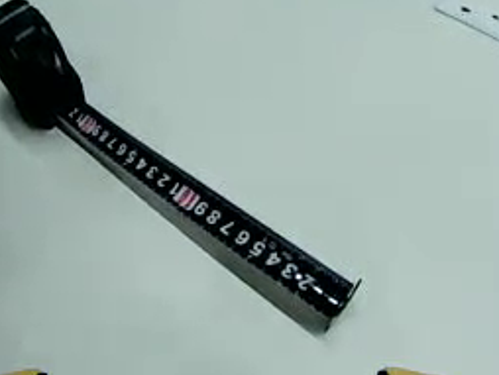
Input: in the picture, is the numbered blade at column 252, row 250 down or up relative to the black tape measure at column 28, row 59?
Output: down
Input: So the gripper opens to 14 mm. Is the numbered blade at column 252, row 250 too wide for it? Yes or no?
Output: yes
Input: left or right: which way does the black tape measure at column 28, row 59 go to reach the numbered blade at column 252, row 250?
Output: right
